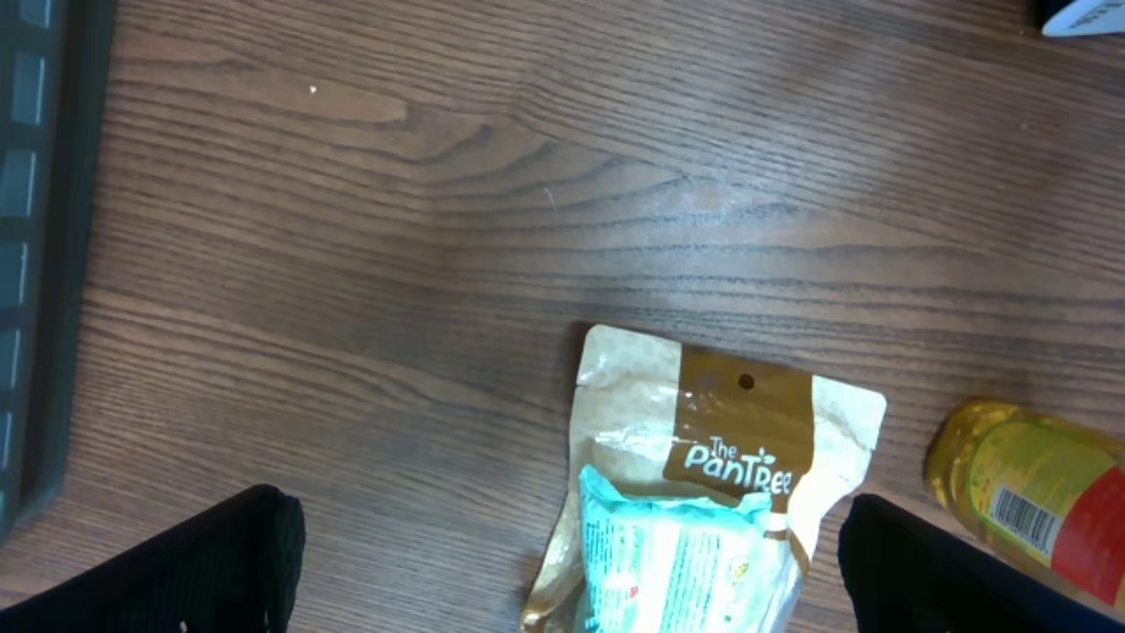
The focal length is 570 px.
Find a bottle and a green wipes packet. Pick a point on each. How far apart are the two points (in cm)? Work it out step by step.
Bottle: pixel (1025, 475), depth ≈ 22.7 cm
Green wipes packet: pixel (670, 547), depth ≈ 23.0 cm
Difference across the image ≈ 14.6 cm
Depth difference = 23.0 − 22.7 = 0.3 cm
Total distance = √(difference across the image² + depth difference²) = √(14.6² + 0.3²) = 14.6 cm
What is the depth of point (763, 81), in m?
0.257
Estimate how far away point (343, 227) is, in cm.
27.0
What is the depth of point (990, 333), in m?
0.272
